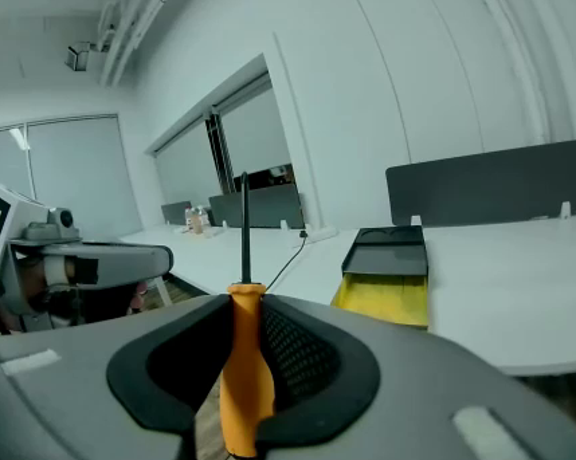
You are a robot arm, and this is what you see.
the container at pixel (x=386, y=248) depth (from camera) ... 22.5 inches
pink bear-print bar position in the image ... not in view
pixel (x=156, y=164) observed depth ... 88.4 inches
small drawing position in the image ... no small drawing visible
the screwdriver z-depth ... 4.3 inches
